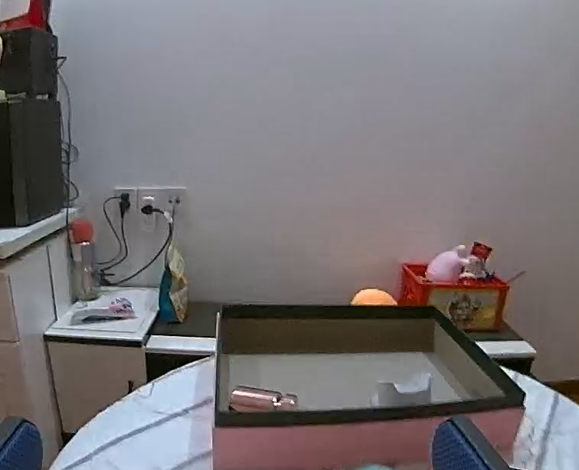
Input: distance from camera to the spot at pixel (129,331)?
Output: About 1.21 m from the camera.
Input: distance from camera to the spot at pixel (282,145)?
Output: About 1.49 m from the camera.
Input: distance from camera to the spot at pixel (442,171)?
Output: About 1.54 m from the camera.
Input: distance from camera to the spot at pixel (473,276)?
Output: About 1.50 m from the camera.
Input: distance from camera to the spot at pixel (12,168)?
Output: About 1.12 m from the camera.
